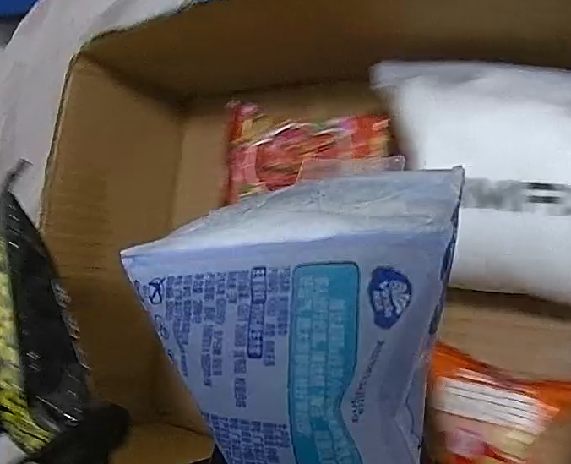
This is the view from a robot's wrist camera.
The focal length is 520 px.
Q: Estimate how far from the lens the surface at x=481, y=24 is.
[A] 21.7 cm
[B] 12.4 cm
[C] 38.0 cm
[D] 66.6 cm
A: A
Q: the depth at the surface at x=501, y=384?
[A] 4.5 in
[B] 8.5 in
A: B
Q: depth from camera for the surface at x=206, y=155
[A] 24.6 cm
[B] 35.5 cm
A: B
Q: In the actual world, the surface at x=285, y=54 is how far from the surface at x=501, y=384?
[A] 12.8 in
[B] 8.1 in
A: B
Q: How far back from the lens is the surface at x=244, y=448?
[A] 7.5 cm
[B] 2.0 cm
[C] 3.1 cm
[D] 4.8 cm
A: A
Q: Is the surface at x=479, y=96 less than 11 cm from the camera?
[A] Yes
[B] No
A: B
